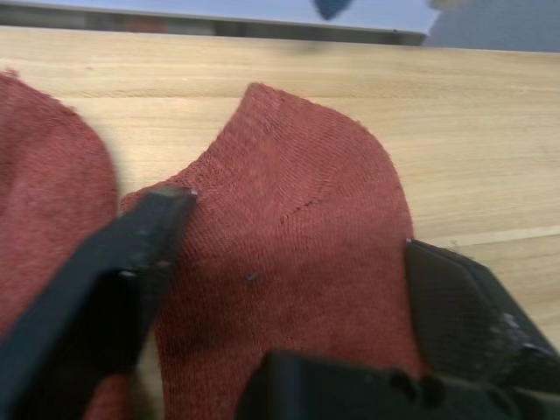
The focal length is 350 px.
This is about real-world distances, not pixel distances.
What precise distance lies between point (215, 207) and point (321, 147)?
4.4 centimetres

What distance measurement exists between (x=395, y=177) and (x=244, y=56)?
77mm

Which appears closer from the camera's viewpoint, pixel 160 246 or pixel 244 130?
pixel 160 246

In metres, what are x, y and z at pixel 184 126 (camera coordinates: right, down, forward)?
(-0.034, -0.029, 0.119)

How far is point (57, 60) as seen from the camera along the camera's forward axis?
0.123 m

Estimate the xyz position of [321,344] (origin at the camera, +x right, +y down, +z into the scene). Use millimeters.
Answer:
(10, 36, 92)

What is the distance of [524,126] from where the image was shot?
6.26 inches

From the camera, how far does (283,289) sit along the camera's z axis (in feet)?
0.312

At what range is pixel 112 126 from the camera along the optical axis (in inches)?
4.49

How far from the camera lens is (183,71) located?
0.434ft

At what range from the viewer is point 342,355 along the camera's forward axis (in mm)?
90

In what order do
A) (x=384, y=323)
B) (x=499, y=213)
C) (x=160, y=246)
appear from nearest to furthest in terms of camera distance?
1. (x=160, y=246)
2. (x=384, y=323)
3. (x=499, y=213)

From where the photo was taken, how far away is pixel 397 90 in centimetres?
15.8

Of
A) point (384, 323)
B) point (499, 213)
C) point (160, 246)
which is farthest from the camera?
point (499, 213)

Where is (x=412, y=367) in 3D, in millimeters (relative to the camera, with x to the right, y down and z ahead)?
(34, 42, 91)

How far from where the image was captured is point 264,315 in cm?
9.1

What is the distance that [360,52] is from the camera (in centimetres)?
16.3

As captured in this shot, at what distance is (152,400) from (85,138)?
81 millimetres

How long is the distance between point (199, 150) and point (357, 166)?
55 millimetres

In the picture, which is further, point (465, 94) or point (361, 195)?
point (465, 94)

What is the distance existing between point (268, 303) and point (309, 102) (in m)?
0.079
